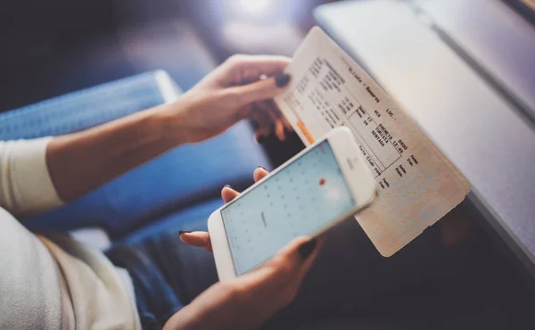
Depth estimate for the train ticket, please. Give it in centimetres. 32.4
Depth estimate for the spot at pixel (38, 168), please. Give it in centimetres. 38.8
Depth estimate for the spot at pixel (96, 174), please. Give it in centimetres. 42.5
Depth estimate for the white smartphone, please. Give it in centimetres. 33.3
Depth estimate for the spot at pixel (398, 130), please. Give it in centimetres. 31.4
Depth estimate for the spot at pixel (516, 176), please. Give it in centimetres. 39.3
